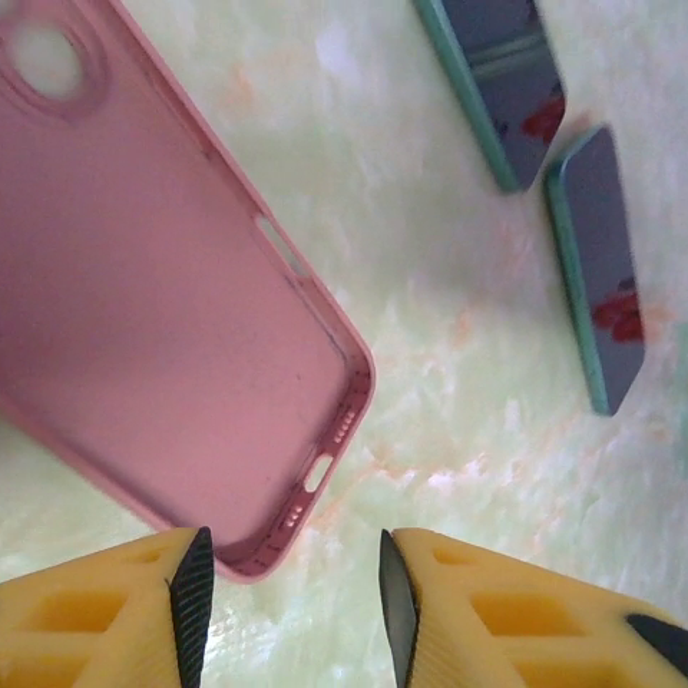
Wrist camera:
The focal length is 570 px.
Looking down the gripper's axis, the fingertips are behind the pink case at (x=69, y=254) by 0.041 metres.
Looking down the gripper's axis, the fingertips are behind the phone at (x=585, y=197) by 0.205 metres.
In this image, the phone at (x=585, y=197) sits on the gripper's right.
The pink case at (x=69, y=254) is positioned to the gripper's left.
